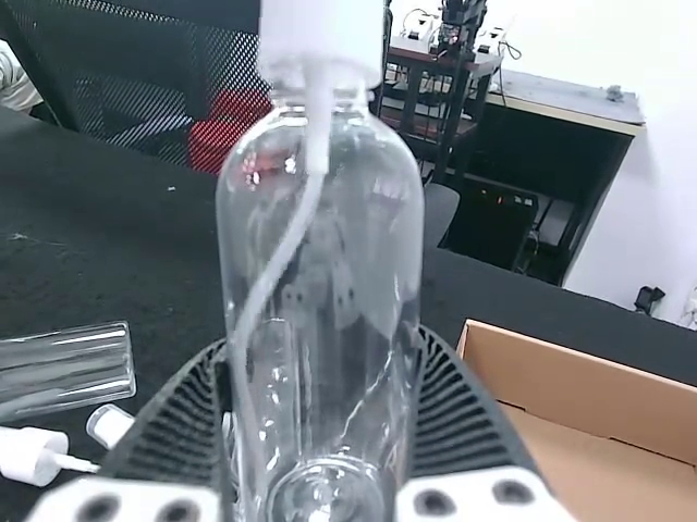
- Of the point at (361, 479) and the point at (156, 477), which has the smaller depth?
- the point at (156, 477)
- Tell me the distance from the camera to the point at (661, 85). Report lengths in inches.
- around 59.6 in
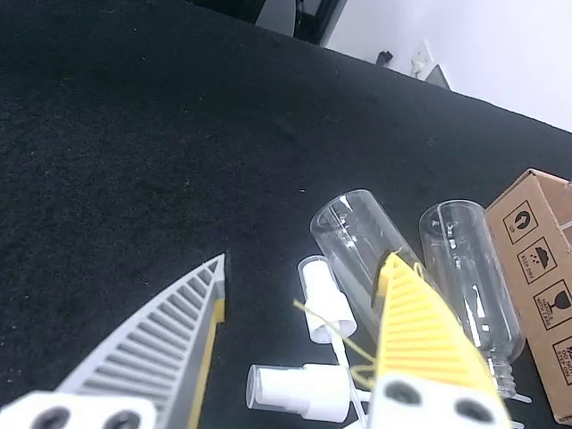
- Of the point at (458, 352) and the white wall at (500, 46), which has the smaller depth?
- the point at (458, 352)
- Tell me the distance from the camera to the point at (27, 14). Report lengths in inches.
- around 11.2 in
